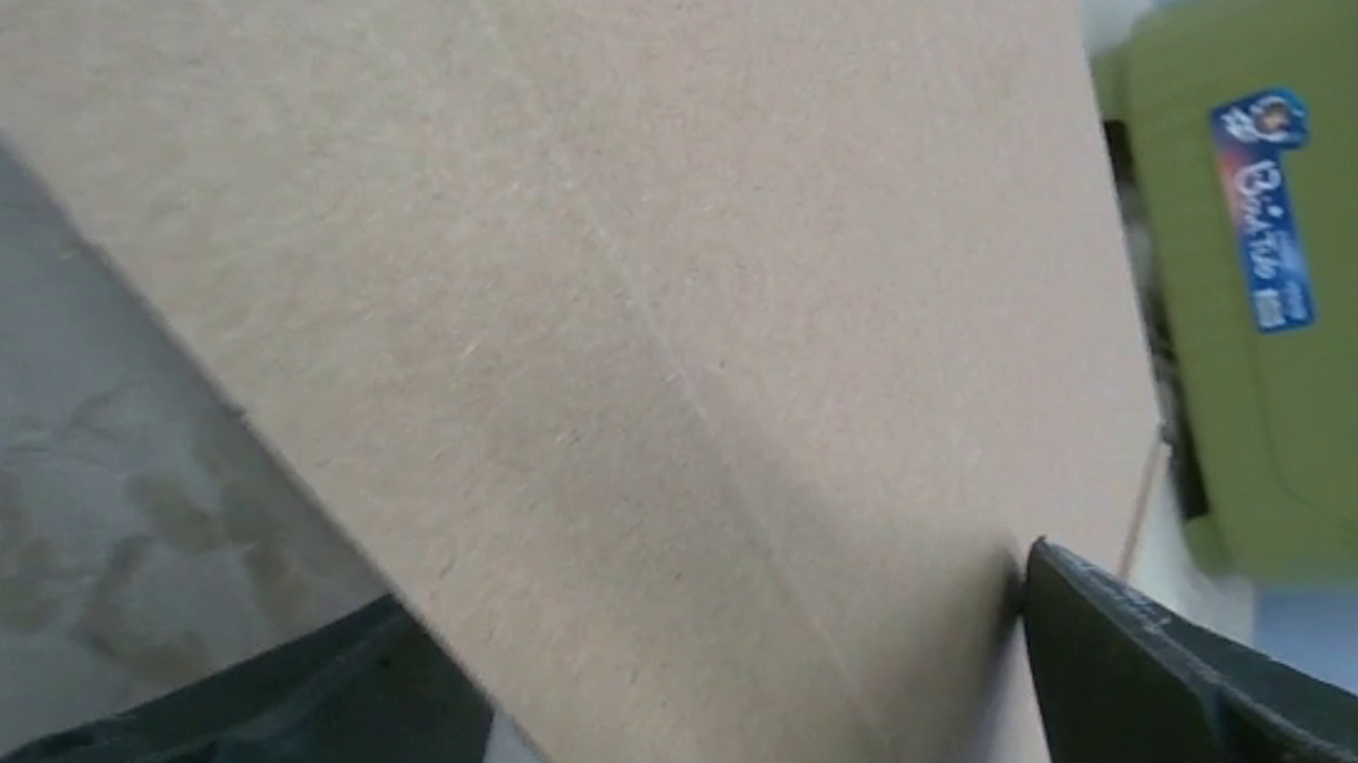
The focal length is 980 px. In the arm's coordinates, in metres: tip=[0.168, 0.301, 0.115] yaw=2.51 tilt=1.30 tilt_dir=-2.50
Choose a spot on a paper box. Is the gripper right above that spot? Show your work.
Paper box: pixel (655, 336)
Where the gripper would land: (764, 567)
Offset right in the picture ≈ -0.055 m
Offset up in the picture ≈ 0.008 m
Picture right, in the arm's axes = (cos(yaw), sin(yaw)) = (cos(2.51), sin(2.51)) = (-0.807, 0.590)
Picture up, in the arm's axes = (-sin(yaw), cos(yaw)) = (-0.590, -0.807)
Move = offset right × picture right + offset up × picture up = -0.055 × (-0.807, 0.590) + 0.008 × (-0.590, -0.807) = (0.040, -0.039) m
Goal = tip + move = (0.168, 0.301) + (0.040, -0.039) = (0.208, 0.262) m
Length of the move = √(0.040² + (-0.039)²) = 0.056 m
Lined up (within 0.02 m)? 0.056 ≥ 0.02, so no
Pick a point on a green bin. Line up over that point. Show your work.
Green bin: pixel (1351, 287)
Where the gripper would land: (764, 567)
Offset right in the picture ≈ 0.401 m
Offset up in the picture ≈ 0.188 m
Picture right, in the arm's axes = (cos(yaw), sin(yaw)) = (cos(2.51), sin(2.51)) = (-0.807, 0.590)
Picture up, in the arm's axes = (-sin(yaw), cos(yaw)) = (-0.590, -0.807)
Move = offset right × picture right + offset up × picture up = 0.401 × (-0.807, 0.590) + 0.188 × (-0.590, -0.807) = (-0.435, 0.085) m
Goal = tip + move = (0.168, 0.301) + (-0.435, 0.085) = (-0.267, 0.386) m
Length of the move = √((-0.435)² + 0.085²) = 0.443 m
Lined up to begin with (within 0.02 m)? 0.443 ≥ 0.02, so no
